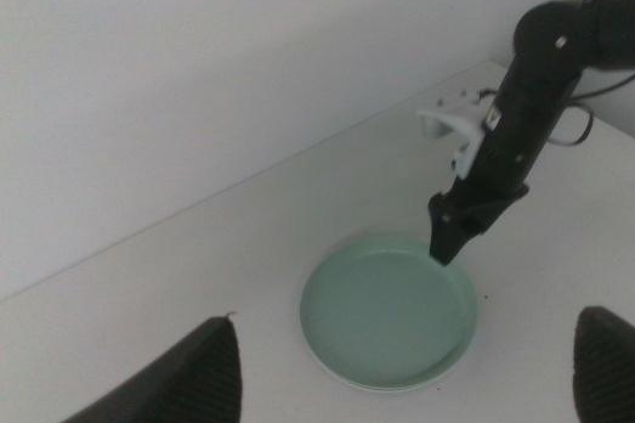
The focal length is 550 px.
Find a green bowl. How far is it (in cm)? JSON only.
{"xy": [386, 311], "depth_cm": 61.6}
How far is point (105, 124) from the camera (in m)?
0.58
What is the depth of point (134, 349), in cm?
58.4
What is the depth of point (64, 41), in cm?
50.7
